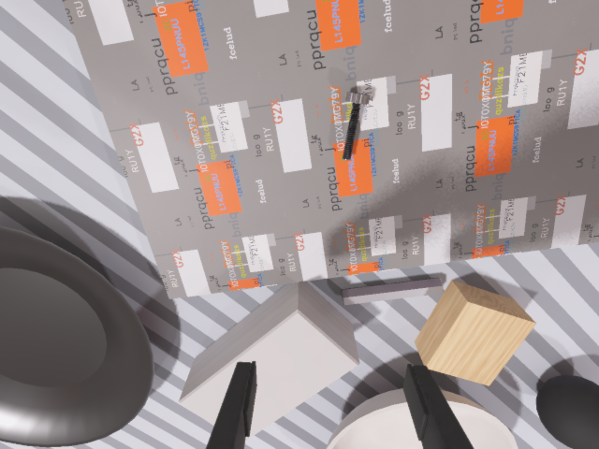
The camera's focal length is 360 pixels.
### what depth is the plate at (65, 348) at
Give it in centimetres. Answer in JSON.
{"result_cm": 20.9}

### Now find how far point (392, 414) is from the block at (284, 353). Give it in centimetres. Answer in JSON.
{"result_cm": 10.7}

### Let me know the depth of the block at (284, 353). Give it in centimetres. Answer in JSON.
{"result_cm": 17.3}

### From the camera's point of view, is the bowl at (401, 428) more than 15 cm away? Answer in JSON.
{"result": true}

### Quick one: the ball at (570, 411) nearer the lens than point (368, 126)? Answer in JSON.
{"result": false}

